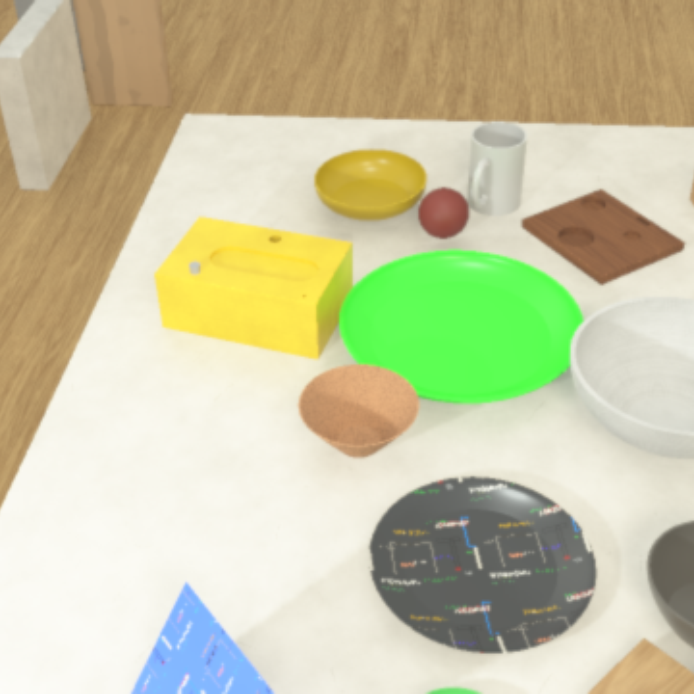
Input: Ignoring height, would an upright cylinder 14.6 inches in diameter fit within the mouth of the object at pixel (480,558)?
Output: no
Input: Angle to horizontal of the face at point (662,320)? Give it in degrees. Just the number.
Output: 69
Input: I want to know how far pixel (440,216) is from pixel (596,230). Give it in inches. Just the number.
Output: 7.4
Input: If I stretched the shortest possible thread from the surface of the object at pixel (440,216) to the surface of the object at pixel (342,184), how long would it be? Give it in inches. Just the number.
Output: 0.5
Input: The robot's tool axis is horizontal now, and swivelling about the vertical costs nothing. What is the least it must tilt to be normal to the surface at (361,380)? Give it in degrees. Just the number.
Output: 34
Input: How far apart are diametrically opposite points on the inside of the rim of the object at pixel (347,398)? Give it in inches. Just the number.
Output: 4.3
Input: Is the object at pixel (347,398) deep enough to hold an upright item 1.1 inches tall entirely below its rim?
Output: yes
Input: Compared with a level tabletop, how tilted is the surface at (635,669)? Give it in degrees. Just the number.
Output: 0
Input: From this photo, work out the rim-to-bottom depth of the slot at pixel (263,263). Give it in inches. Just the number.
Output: 0.2
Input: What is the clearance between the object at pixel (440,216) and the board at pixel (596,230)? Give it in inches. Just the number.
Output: 2.7
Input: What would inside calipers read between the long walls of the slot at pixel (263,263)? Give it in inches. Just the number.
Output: 1.6
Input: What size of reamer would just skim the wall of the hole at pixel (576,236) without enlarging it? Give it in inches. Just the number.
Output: 1.7
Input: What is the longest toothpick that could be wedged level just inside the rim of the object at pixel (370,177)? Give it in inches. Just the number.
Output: 5.3
